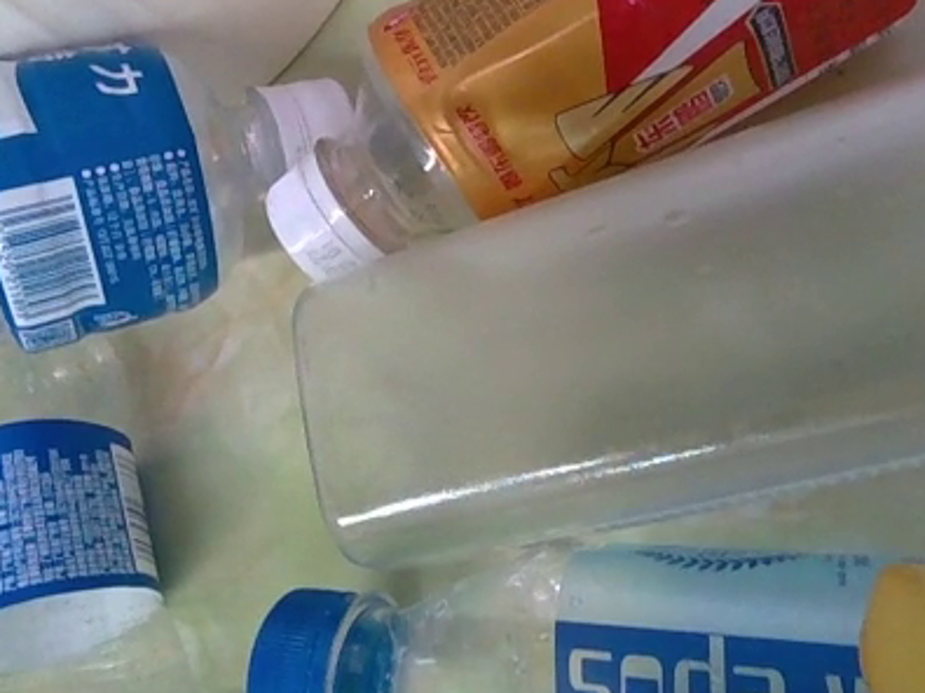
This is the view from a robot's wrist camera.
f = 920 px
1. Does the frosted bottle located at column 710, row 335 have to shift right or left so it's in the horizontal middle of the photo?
left
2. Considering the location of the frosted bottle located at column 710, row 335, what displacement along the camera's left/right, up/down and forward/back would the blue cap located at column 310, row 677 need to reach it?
63 mm right, 64 mm up, 27 mm back
